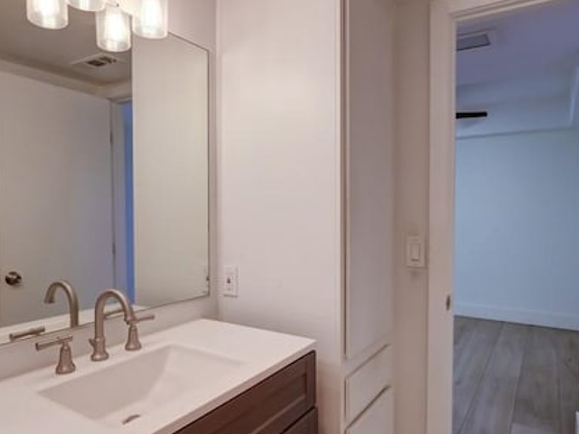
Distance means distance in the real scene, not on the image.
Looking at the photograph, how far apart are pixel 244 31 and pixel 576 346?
430 cm

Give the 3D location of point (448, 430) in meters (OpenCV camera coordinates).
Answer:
(0.68, 0.91, 1.83)

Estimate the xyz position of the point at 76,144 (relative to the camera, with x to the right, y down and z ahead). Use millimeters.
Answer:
(-703, -239, 1319)

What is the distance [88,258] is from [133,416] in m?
0.52

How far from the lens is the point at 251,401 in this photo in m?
1.07

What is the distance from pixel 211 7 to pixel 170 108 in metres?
0.46

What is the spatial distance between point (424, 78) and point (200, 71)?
956 mm

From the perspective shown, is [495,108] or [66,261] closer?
[66,261]

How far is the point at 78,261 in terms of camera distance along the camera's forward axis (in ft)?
4.28

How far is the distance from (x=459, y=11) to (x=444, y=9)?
0.06 metres

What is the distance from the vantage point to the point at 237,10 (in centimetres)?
163

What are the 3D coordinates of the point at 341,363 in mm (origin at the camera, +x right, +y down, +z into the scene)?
(173, 504, 1445)

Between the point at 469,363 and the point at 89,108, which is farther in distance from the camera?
the point at 469,363

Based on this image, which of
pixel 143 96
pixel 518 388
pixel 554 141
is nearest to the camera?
pixel 143 96

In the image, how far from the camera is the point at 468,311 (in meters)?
5.26

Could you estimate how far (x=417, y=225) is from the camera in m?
1.87

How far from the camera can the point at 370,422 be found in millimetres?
1643

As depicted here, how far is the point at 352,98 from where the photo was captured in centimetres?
146

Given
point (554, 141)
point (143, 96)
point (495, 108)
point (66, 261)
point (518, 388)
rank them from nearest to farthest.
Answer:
point (66, 261)
point (143, 96)
point (518, 388)
point (495, 108)
point (554, 141)

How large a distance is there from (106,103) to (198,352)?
2.90 feet

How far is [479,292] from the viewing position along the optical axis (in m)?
5.22

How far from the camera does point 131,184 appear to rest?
58.7 inches

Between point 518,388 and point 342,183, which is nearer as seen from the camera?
point 342,183
